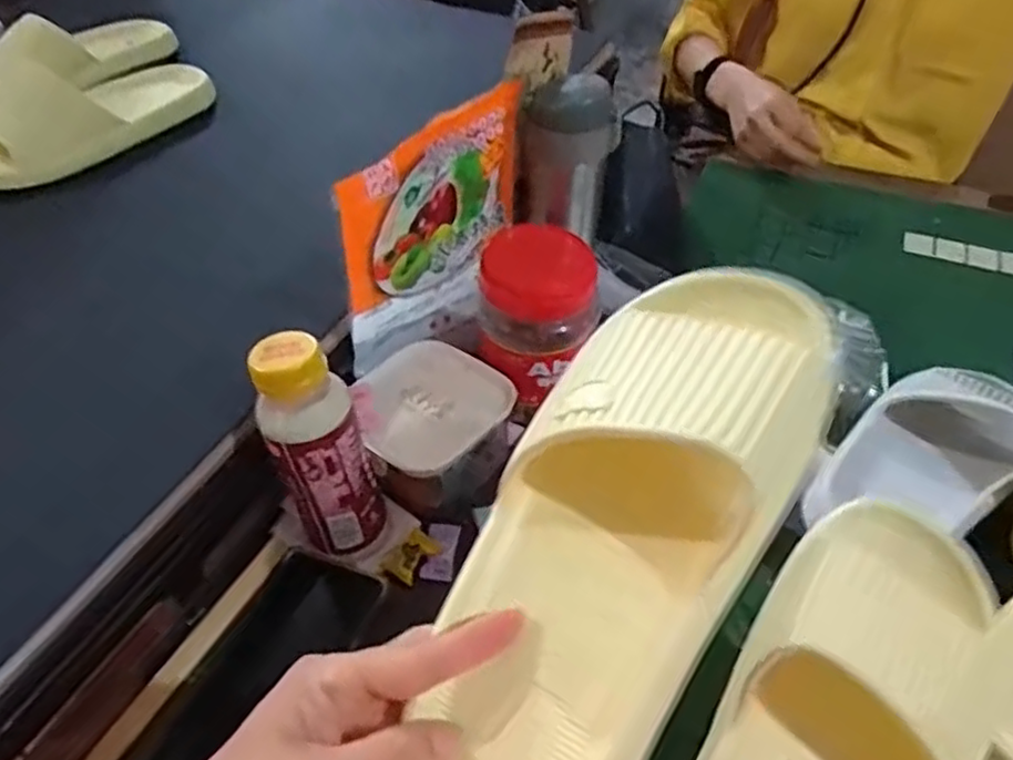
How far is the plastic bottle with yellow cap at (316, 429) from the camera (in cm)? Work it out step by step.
Edge pixels: (278, 331), (352, 556)
Physical span ≈ 14.8 cm
Span in the image = √((352 - 278)² + (556 - 331)²) = 237 px
Focal length ≈ 740 px
Distance from the camera = focal length · physical span / span in the image = 740 · 14.8 / 237 = 46.2 cm
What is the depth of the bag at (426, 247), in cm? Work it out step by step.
Edge pixels: (520, 84), (357, 376)
Physical span ≈ 24.4 cm
Span in the image = √((520 - 357)² + (376 - 84)²) = 334 px
Distance from the camera = focal length · physical span / span in the image = 740 · 24.4 / 334 = 54.1 cm
